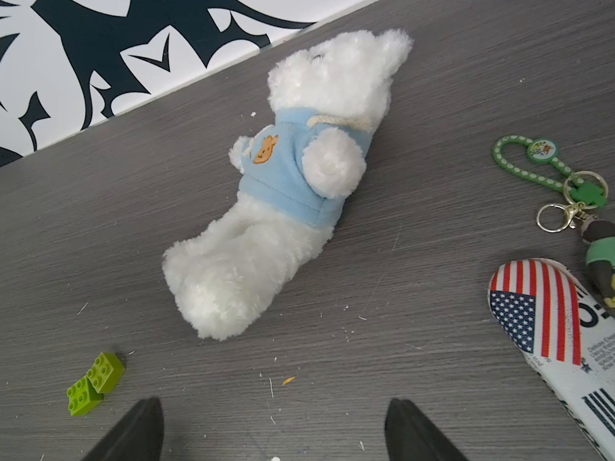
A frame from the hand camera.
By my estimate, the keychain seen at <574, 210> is 26.5 cm from the camera.
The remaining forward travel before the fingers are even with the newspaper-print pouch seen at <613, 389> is 7.8 cm.
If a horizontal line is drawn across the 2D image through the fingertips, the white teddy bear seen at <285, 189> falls above it.
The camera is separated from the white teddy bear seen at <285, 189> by 28.4 cm.
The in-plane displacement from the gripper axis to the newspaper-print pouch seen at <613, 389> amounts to 20.8 cm right and 8.5 cm down.
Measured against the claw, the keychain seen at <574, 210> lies right.
